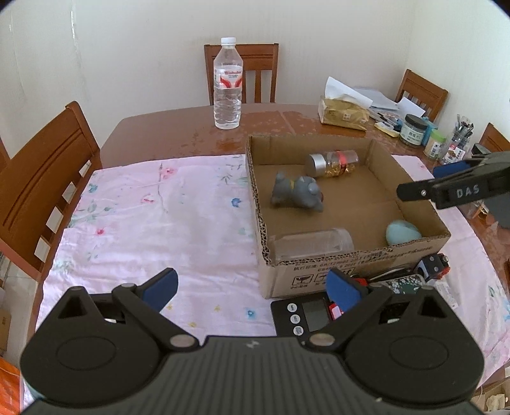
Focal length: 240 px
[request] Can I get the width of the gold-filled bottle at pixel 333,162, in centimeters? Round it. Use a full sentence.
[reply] To grasp the gold-filled bottle at pixel 333,162, the gripper must open about 4 centimetres.
